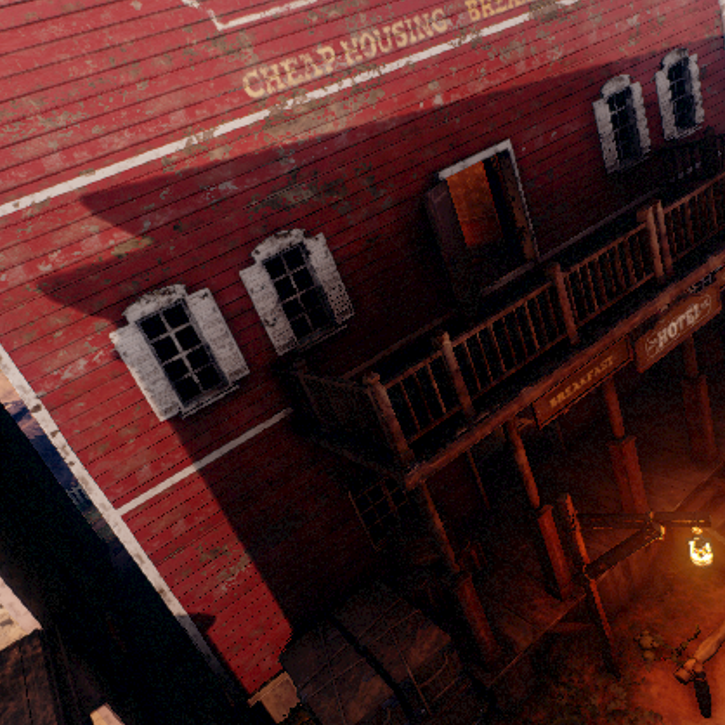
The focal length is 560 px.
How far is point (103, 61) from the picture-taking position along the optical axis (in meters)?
7.28

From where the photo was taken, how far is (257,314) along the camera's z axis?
27.8 ft

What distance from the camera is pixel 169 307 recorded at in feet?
25.7

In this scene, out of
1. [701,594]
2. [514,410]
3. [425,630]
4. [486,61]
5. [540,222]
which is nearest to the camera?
[514,410]

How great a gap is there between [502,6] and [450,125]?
231 centimetres

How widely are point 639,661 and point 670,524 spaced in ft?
10.3

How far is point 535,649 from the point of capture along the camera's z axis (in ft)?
27.3

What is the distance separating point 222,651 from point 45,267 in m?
6.26

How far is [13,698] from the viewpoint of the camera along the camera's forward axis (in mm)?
6200

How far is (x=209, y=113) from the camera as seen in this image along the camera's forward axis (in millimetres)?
7939

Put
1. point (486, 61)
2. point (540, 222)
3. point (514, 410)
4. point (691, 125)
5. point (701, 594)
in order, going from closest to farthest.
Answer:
point (514, 410), point (701, 594), point (486, 61), point (540, 222), point (691, 125)

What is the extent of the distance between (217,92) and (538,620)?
890cm

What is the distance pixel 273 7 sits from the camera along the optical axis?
8294 millimetres

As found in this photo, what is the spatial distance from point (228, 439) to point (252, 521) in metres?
1.42

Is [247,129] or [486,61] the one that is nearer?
[247,129]

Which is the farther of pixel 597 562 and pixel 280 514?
pixel 280 514

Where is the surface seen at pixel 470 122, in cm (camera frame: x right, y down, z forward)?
(186, -407, 1012)

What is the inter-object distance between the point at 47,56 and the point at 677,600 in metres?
11.7

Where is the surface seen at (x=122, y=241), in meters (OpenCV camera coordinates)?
(-3.16, -1.53, 7.47)

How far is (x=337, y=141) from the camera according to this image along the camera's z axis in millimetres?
8906

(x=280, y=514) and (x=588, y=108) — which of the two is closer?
(x=280, y=514)

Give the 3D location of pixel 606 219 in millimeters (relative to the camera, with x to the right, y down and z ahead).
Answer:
(5094, -2911, 12069)

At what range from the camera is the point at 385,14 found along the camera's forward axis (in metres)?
9.17
